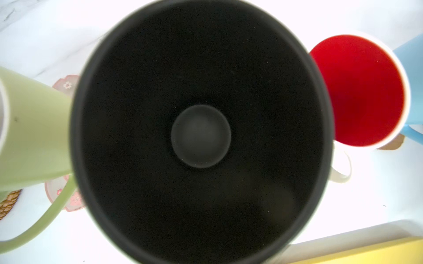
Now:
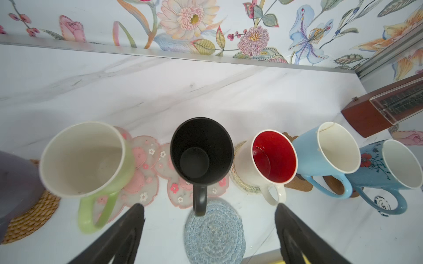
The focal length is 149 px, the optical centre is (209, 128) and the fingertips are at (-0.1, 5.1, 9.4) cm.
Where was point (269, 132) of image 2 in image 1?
[341, 42]
